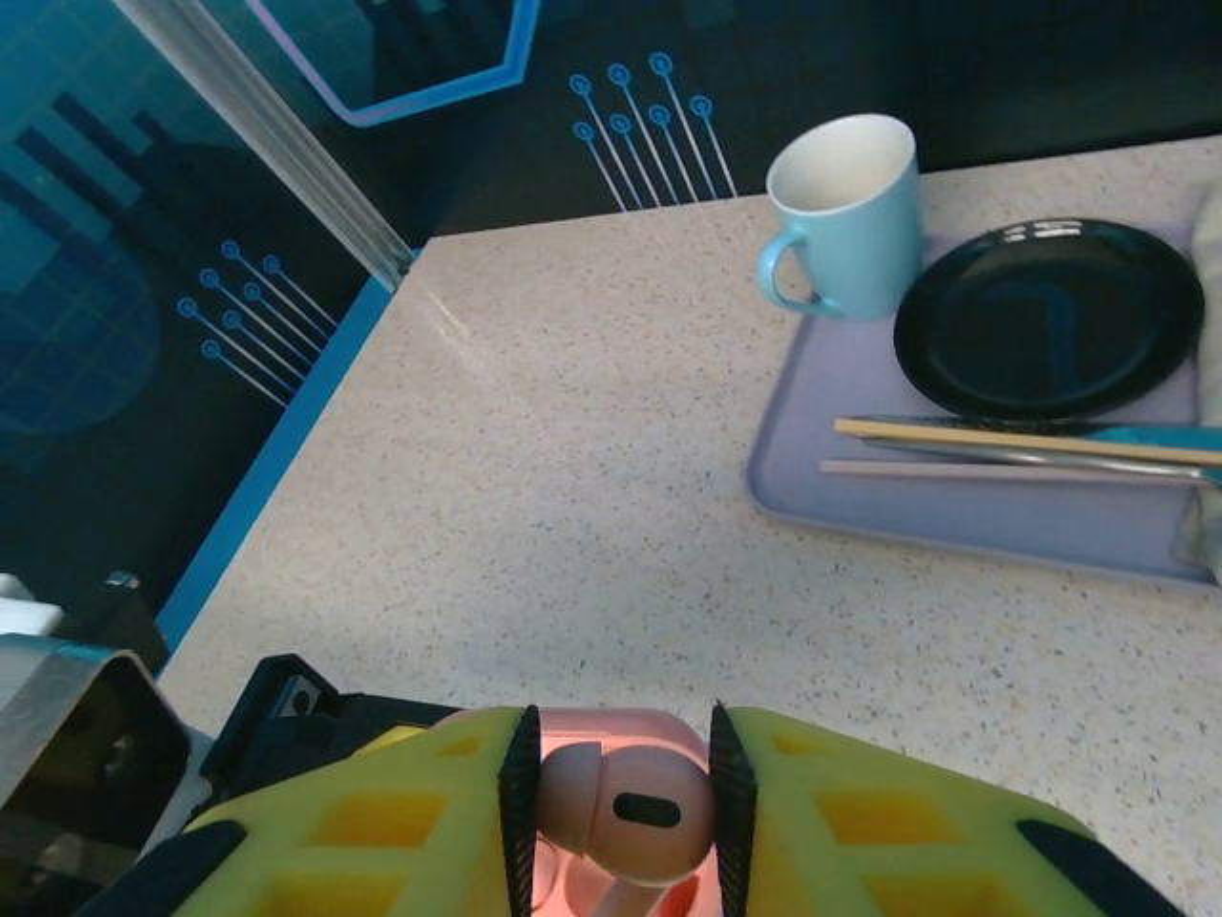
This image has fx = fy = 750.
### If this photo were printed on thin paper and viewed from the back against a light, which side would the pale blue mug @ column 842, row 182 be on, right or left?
left

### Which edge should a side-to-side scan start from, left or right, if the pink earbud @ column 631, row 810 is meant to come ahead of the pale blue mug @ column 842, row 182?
left

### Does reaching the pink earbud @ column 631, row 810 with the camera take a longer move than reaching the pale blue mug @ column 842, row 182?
no

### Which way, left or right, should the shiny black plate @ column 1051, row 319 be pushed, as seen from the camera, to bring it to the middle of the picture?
left

